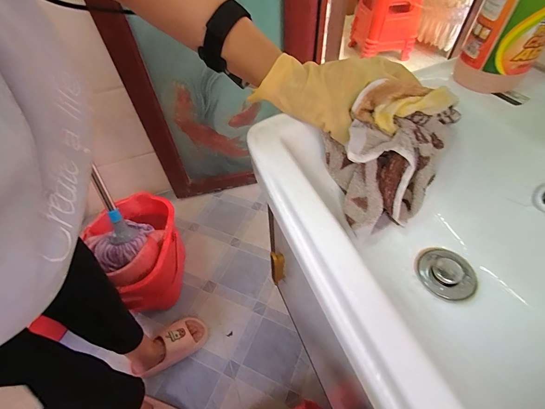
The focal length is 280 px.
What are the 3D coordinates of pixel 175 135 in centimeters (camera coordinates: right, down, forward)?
(-39.4, -27.9, 114.2)

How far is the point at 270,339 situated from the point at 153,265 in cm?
48.1

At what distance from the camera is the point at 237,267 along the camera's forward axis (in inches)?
46.17

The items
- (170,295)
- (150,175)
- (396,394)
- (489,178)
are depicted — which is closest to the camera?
(396,394)

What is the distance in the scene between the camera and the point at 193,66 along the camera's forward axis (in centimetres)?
94.4

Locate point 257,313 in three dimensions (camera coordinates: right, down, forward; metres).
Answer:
(-0.055, 0.409, 1.055)

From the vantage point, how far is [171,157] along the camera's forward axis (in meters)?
1.190

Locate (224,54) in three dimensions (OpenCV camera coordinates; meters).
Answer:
(-0.053, -0.165, 0.310)

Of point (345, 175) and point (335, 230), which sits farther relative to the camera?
point (345, 175)

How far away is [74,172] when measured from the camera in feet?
0.745

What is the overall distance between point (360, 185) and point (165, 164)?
1083 mm

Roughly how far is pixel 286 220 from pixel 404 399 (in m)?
0.154

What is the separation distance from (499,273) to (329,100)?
26.6cm

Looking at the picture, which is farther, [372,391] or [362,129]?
[362,129]

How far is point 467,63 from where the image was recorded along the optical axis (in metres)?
0.323

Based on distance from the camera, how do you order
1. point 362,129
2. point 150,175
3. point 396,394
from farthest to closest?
point 150,175 → point 362,129 → point 396,394

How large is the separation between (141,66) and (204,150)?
16.28 inches

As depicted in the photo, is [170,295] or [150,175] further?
[150,175]

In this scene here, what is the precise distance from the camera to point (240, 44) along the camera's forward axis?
11.81 inches

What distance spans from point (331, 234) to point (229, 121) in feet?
3.340

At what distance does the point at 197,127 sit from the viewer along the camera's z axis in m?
1.136

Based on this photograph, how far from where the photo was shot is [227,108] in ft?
3.611

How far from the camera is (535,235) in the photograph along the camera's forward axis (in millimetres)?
283
